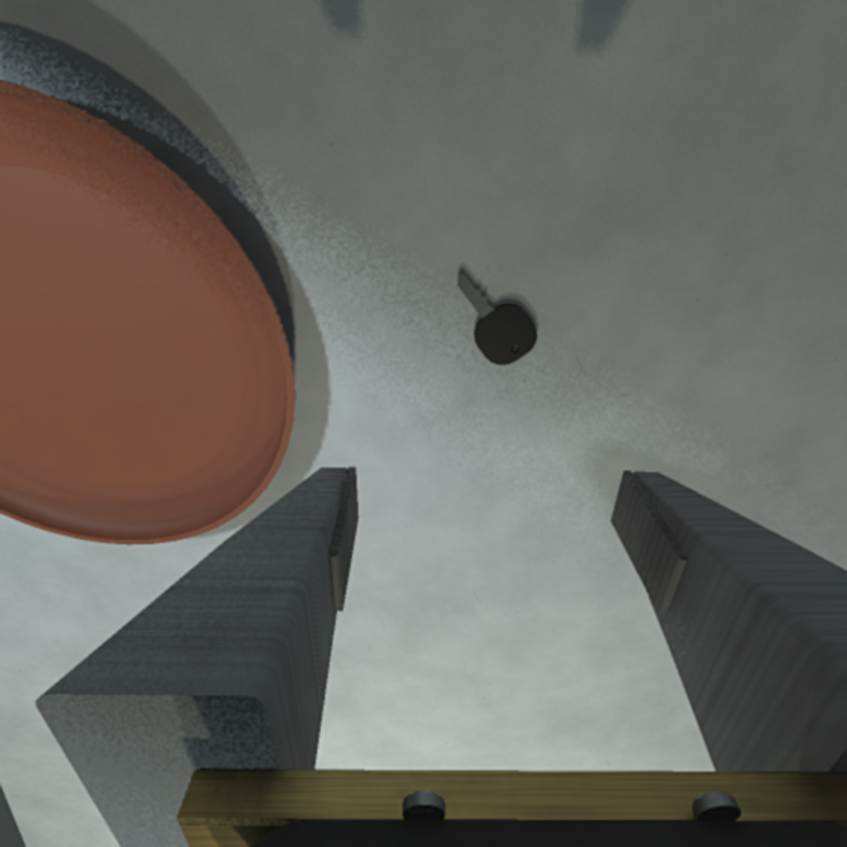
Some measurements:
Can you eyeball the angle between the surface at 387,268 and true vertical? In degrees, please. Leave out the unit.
90
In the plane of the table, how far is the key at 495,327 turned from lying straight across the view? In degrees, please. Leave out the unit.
52
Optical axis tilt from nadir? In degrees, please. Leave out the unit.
31
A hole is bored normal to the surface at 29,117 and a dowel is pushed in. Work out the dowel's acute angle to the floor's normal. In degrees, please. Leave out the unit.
27
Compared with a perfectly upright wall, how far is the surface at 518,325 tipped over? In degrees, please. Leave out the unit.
90
